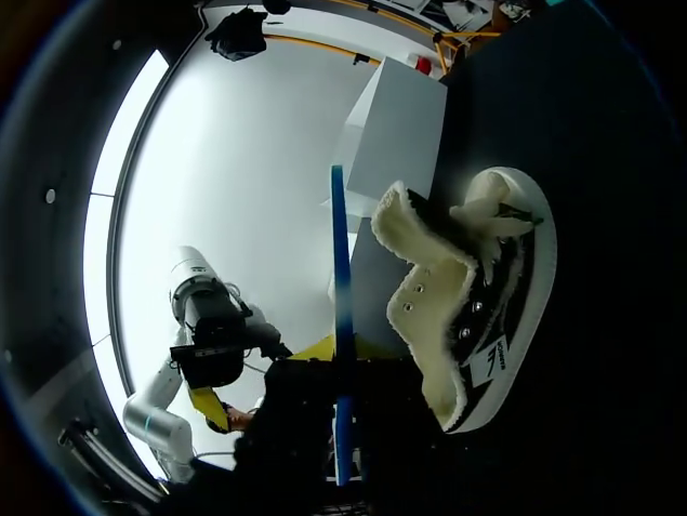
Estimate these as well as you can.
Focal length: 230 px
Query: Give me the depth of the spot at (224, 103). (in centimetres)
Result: 126.2 centimetres
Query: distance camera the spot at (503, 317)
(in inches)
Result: 5.1 inches
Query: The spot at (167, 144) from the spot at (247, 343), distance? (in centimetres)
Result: 186.1 centimetres
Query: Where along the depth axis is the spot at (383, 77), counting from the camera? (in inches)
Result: 11.9 inches
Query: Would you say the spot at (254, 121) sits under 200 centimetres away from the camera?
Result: yes
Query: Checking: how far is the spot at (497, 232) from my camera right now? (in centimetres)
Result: 13.0 centimetres
